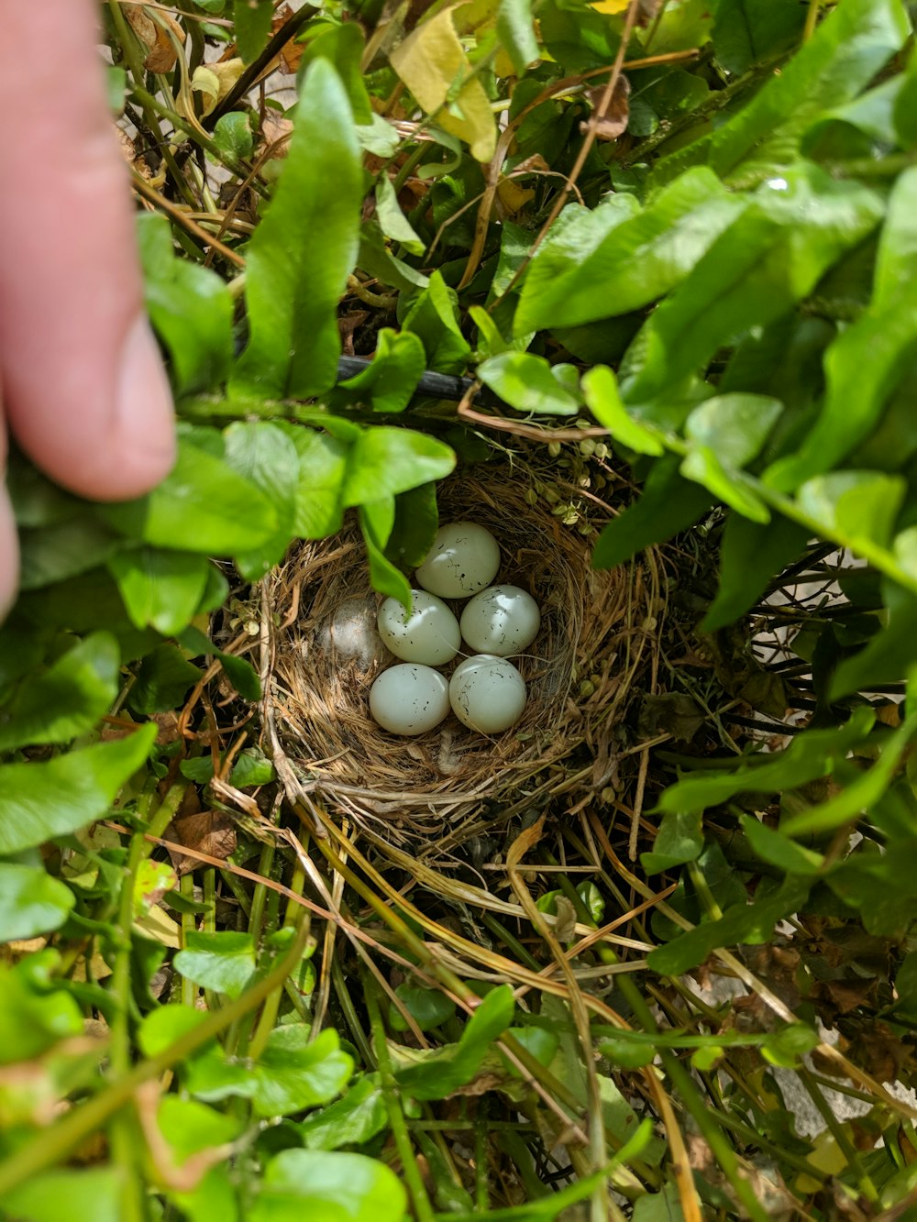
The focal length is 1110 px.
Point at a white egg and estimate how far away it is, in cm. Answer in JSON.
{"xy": [460, 561], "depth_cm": 23.6}
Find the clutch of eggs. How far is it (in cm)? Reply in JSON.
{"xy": [443, 637], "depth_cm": 24.2}
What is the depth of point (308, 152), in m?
0.112
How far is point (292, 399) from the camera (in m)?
0.128
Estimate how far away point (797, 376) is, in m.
0.118
